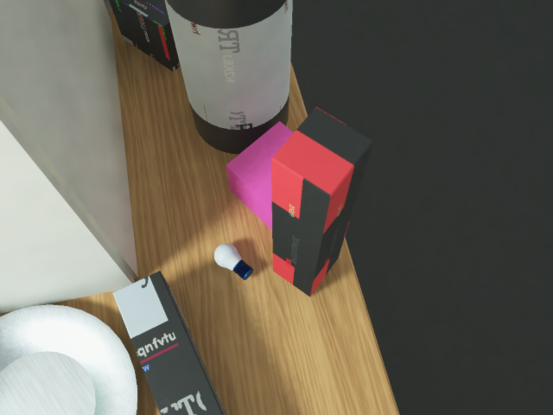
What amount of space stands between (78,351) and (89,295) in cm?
4.5

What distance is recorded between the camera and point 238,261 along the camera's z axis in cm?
42.5

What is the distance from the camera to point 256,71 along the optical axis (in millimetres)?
387

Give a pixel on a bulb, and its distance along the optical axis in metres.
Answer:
(232,260), 0.424 metres

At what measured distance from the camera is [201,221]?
0.456 meters

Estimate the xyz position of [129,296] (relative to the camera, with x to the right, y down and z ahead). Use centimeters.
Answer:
(-10.4, 6.3, 38.2)

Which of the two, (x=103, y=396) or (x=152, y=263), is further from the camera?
(x=152, y=263)

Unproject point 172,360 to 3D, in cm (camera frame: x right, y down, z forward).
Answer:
(-7.0, 10.3, 36.4)

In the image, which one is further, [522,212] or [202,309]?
[522,212]

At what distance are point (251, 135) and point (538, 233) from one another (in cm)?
88.4

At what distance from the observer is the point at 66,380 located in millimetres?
398

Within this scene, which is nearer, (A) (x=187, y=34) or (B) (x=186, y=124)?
(A) (x=187, y=34)

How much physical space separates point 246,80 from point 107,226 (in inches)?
5.60

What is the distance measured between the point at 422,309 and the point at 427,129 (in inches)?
16.55

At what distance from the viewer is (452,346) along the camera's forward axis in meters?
1.030

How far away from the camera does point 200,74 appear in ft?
1.294

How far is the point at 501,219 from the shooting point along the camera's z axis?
114.2 cm

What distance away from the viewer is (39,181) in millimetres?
268
